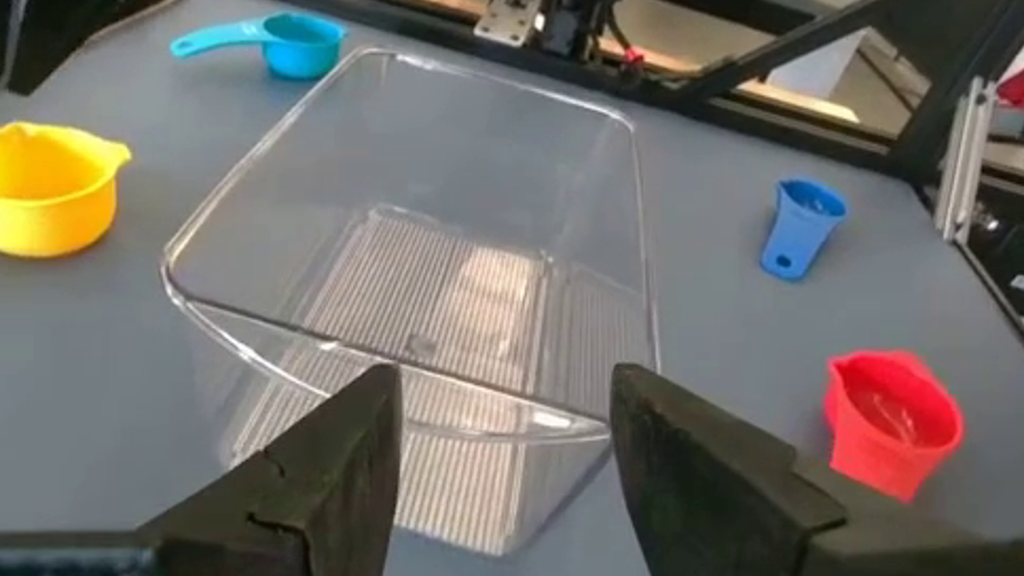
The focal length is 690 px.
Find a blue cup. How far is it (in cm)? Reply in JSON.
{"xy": [809, 210], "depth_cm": 49.3}
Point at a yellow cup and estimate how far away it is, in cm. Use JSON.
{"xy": [28, 174], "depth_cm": 35.1}
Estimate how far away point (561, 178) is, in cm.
38.6
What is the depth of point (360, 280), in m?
0.371
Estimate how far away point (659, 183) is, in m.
0.540
